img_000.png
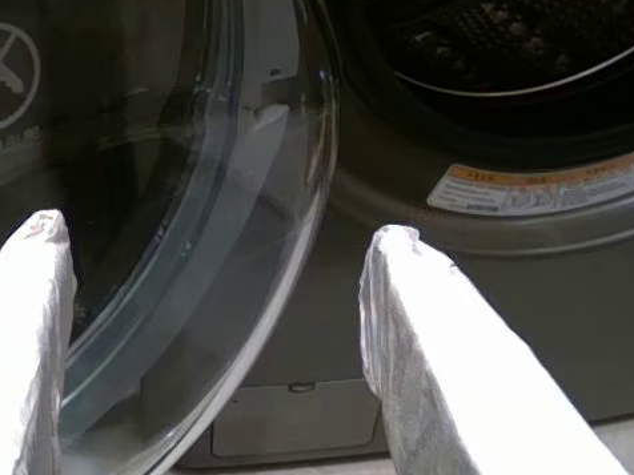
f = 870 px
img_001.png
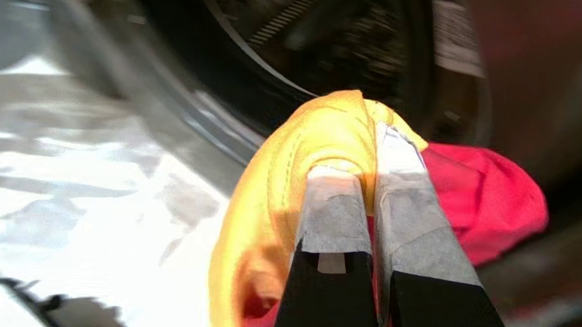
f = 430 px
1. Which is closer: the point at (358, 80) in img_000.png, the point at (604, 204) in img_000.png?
the point at (358, 80) in img_000.png
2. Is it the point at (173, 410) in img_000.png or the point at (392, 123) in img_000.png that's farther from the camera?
the point at (392, 123) in img_000.png
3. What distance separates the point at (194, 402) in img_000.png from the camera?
401mm
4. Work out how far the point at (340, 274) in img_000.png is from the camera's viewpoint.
736mm
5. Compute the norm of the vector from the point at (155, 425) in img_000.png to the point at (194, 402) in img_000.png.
22mm
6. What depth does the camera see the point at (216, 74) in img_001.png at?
667mm
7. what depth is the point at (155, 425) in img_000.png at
402mm
